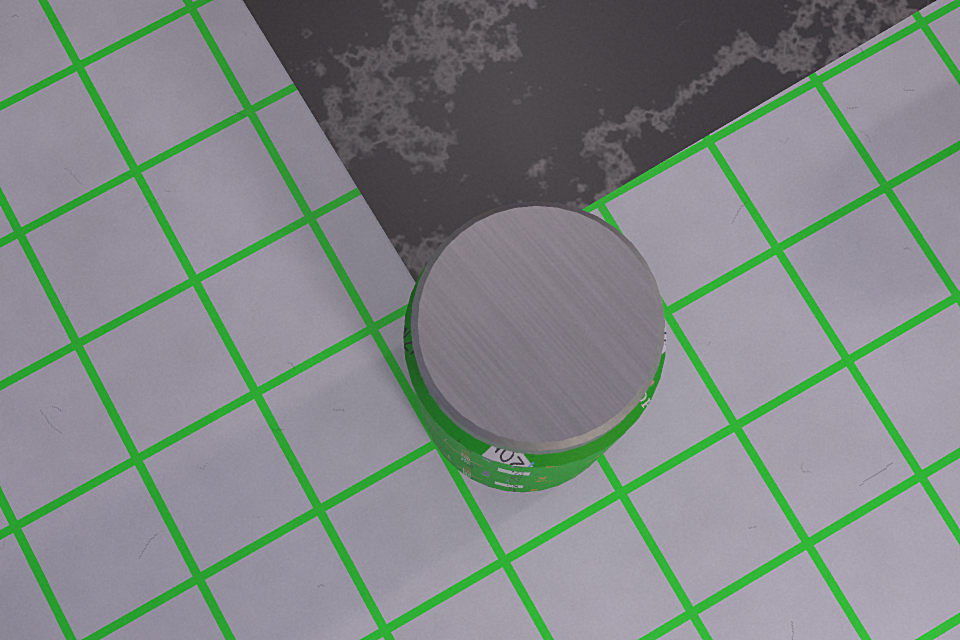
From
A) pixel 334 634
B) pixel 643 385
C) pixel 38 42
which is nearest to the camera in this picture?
pixel 643 385

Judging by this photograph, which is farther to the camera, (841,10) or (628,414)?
(841,10)

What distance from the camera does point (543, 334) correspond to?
35.1 centimetres

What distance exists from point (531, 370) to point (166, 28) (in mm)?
253

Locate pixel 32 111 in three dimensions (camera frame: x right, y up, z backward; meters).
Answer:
(-0.177, 0.082, -0.509)

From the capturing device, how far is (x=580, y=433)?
0.346m

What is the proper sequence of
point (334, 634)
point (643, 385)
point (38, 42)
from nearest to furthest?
point (643, 385) < point (334, 634) < point (38, 42)

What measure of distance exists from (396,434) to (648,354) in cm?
15.9

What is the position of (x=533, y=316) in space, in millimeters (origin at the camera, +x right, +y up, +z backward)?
(15, 1, -352)

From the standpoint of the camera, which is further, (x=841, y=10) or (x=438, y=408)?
(x=841, y=10)

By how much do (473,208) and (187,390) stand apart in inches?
5.10

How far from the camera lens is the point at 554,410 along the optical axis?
1.139 ft

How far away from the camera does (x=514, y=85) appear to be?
511 millimetres

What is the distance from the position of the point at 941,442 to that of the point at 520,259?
0.217m

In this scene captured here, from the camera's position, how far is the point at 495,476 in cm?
41.9

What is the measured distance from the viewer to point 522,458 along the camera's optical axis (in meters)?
0.362

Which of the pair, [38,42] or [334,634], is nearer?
[334,634]

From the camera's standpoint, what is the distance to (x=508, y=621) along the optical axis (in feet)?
1.547

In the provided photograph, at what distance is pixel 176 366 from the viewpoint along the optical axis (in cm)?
48.9

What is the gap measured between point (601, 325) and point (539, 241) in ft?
0.095

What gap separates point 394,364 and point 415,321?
0.139 meters

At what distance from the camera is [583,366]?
349 millimetres

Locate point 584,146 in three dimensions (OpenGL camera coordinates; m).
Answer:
(0.041, 0.068, -0.506)
